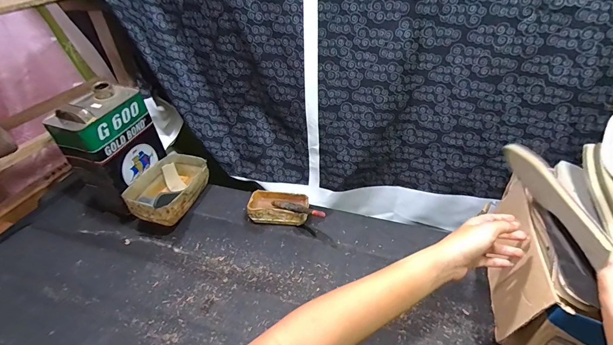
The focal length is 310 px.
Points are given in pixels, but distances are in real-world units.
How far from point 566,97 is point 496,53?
159mm

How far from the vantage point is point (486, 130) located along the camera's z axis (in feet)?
2.232

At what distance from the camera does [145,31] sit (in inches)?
28.62

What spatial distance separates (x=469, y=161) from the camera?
2.393 ft

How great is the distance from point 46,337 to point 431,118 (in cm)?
83.3

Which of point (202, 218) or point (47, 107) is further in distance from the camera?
point (47, 107)

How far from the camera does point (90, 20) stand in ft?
2.567

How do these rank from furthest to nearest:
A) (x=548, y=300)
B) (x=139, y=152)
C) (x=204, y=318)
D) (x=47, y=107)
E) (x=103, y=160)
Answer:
(x=47, y=107)
(x=139, y=152)
(x=103, y=160)
(x=204, y=318)
(x=548, y=300)

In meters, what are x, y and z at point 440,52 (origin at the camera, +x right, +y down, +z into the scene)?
(0.269, -0.239, 0.630)

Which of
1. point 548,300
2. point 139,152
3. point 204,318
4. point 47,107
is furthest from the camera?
point 47,107

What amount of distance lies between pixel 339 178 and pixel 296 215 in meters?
0.186

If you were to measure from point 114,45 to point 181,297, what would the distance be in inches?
26.02

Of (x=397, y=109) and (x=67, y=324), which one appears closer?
(x=67, y=324)

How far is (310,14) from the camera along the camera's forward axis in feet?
2.043

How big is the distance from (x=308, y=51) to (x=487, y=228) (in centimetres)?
47.7

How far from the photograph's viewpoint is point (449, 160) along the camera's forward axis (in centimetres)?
74.3

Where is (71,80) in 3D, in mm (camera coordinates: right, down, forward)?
(-793, -310, 1061)

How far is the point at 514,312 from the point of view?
1.358 ft

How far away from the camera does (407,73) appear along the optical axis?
655 millimetres

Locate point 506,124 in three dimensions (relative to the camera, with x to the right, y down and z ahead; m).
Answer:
(0.423, -0.100, 0.664)

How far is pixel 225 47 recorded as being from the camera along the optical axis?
72.0cm

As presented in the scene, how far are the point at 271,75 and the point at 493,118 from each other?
0.488 meters

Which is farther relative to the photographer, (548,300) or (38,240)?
(38,240)
